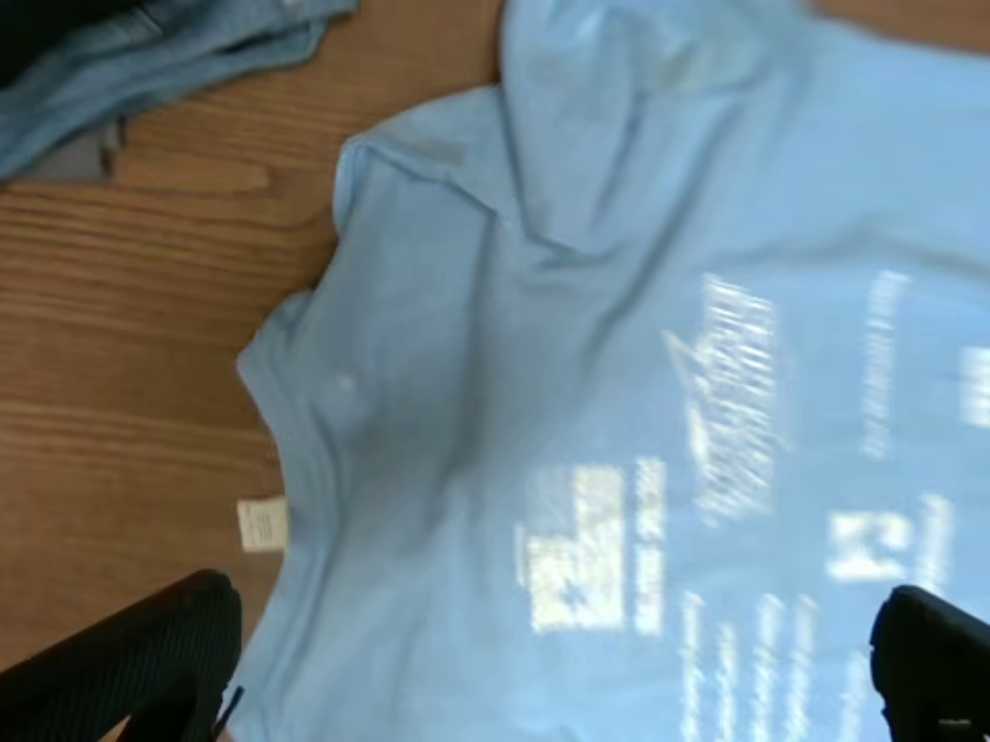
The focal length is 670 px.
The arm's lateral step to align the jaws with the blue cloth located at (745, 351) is 3.6 inches right.
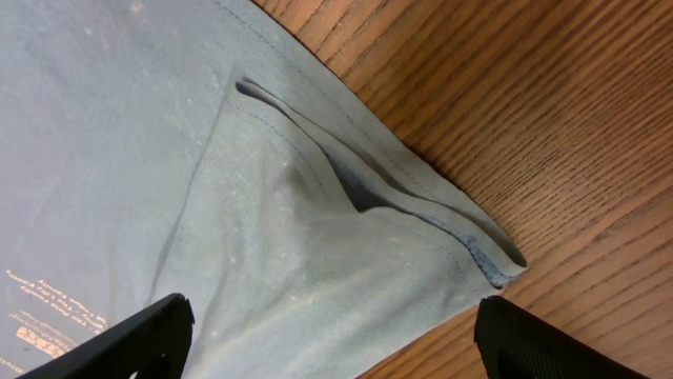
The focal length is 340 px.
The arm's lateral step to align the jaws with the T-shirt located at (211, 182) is 2.6 inches left.
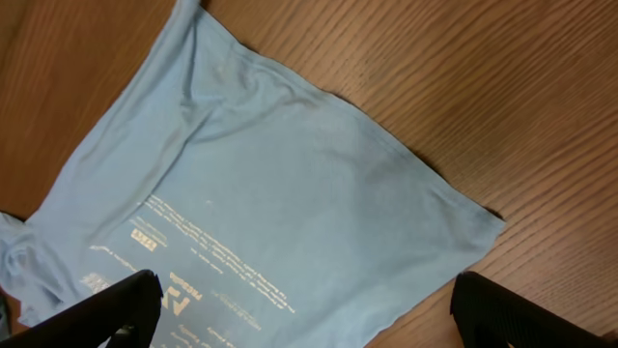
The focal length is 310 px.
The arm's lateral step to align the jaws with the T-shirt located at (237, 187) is 3.4 inches left.
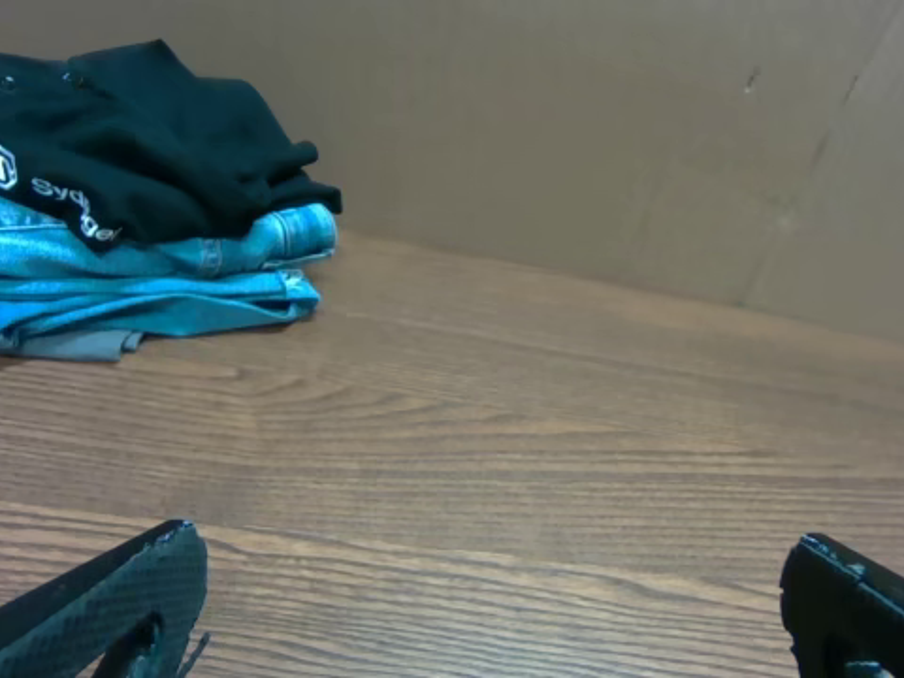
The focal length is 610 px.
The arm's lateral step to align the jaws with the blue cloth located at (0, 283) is 10.3 inches left.
